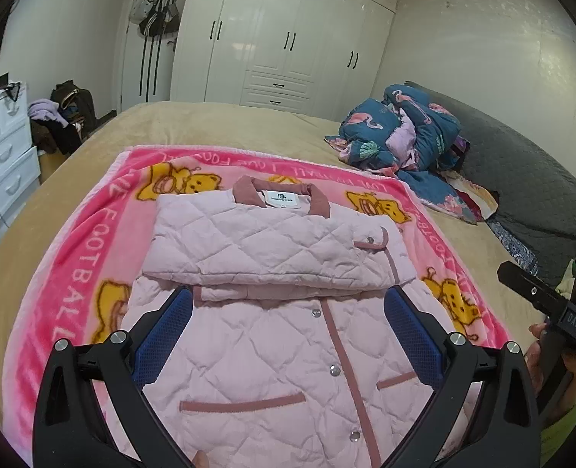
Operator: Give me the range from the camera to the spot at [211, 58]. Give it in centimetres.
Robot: approx. 182.6 cm
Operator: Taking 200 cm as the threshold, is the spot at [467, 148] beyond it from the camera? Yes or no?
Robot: no
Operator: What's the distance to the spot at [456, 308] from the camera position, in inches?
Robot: approx. 16.7 in
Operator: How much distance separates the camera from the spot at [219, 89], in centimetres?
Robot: approx. 209.8 cm
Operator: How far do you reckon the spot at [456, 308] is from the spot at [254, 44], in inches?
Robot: approx. 105.3 in
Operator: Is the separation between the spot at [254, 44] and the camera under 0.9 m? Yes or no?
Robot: no
